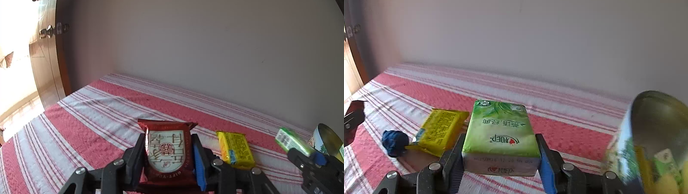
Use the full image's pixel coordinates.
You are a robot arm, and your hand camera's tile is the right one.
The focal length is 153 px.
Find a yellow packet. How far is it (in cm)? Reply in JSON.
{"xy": [442, 130], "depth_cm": 18.0}
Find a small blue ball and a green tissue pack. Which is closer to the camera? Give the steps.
Small blue ball: at (394, 142), depth: about 15.5 cm
Green tissue pack: at (501, 135), depth: about 10.3 cm
Compare the depths: 10.3 < 15.5
Closer: green tissue pack
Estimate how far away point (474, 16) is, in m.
0.28
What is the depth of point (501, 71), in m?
0.33
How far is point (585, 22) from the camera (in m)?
0.20
